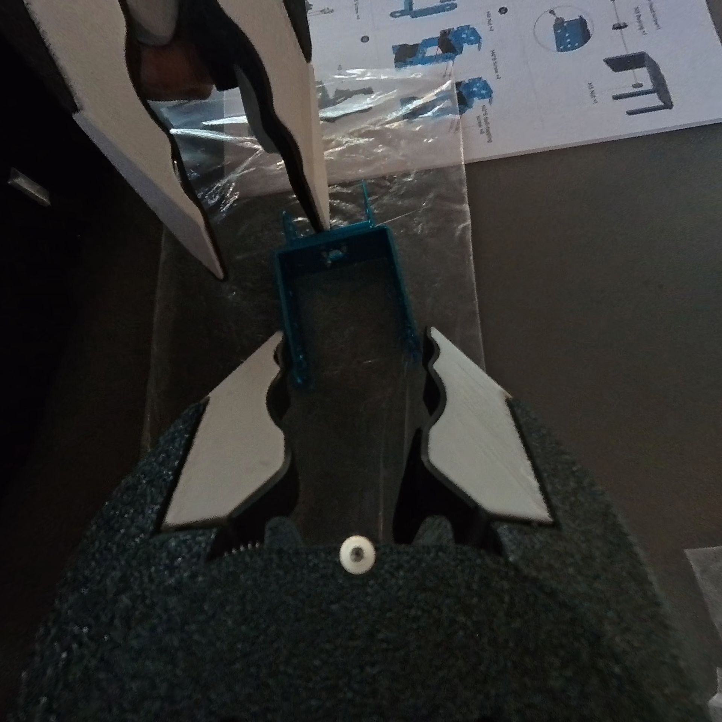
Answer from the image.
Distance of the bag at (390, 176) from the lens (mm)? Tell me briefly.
Somewhere near 175 millimeters.
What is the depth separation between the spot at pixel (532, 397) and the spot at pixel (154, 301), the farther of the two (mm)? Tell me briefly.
29 millimeters.
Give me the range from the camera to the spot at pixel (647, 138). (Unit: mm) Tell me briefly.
I'd say 163 millimeters.
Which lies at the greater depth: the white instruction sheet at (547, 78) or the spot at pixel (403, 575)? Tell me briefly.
The white instruction sheet at (547, 78), it's more distant.
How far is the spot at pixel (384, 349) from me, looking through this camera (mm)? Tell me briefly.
It's roughly 156 millimeters from the lens.
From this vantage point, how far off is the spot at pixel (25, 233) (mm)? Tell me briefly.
Its depth is about 154 millimeters.
